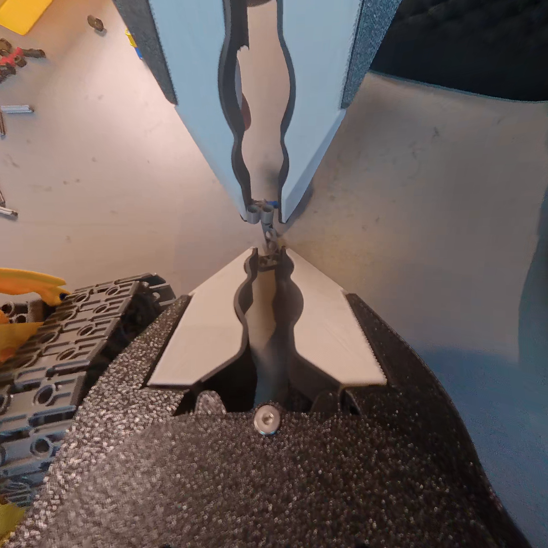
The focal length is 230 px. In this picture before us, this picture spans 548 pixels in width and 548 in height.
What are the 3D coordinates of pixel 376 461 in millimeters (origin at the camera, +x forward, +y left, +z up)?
(46, -20, -37)

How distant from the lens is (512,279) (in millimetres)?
141

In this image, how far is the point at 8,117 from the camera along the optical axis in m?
0.186

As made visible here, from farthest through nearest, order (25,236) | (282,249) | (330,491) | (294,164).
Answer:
(25,236) > (282,249) > (294,164) > (330,491)

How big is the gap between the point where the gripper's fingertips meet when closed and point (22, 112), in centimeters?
23.5

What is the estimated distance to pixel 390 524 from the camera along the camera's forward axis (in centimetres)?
3.9

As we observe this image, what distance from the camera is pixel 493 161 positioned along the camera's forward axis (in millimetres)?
153

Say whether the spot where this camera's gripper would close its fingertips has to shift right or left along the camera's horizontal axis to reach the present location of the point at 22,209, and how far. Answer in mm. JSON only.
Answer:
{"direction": "left", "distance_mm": 189}

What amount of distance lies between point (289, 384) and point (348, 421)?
3.80 inches

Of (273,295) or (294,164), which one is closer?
(294,164)

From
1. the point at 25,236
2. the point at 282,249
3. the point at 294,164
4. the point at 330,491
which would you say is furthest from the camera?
the point at 25,236

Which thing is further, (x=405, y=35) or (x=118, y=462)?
(x=405, y=35)

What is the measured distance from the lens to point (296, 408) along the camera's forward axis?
14.0 cm

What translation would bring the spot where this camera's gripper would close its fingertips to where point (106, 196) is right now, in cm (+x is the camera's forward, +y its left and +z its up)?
(1.7, 12.4, 4.3)

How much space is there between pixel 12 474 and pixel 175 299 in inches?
3.62

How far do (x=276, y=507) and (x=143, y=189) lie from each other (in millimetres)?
191

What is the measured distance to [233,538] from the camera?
37 mm

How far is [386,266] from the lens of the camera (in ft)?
0.487

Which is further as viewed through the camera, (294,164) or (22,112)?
(22,112)

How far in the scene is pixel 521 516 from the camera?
0.123m

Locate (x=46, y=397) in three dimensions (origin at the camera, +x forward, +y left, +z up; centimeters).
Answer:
(7.6, 7.6, -4.1)

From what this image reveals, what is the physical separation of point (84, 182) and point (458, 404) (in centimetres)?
29.1

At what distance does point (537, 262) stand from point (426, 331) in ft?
0.266

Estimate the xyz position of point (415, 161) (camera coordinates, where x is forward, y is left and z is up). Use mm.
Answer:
(157, -97, 77)

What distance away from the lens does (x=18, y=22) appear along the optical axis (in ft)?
0.612

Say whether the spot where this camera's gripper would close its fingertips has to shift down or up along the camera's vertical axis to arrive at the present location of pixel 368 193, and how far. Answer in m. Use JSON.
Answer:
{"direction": "up", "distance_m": 0.040}

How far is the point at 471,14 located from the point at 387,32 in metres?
0.050
